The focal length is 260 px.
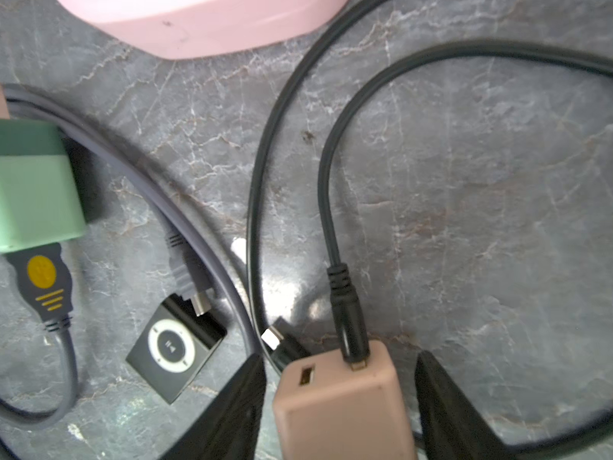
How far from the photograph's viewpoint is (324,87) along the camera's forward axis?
9.1cm

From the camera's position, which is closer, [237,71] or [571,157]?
[571,157]

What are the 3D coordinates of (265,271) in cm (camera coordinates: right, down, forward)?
(-1.6, 1.6, 11.1)

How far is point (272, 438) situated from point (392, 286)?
3.54 inches

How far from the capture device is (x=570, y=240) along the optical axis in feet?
0.242

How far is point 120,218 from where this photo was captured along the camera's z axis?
0.428 ft

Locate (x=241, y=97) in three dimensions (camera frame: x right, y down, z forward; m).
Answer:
(-0.024, -0.048, 0.101)

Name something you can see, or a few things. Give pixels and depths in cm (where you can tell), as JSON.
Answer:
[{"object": "tan charger", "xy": [343, 401], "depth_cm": 7.0}, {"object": "green charger", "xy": [17, 183]}, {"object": "black cable", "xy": [328, 223]}, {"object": "pink power strip", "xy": [201, 23], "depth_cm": 8.0}]

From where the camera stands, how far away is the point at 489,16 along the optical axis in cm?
7.1

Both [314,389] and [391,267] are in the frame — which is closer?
[314,389]

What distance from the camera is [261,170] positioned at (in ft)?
0.334

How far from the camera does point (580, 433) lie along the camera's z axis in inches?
3.18

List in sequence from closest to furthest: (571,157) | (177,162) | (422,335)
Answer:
1. (571,157)
2. (422,335)
3. (177,162)

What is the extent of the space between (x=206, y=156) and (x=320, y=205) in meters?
0.052

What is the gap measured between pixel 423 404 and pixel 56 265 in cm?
16.1

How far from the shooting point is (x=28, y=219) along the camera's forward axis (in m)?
0.111

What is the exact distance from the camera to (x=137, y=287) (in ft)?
0.442

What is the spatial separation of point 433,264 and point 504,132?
0.150ft
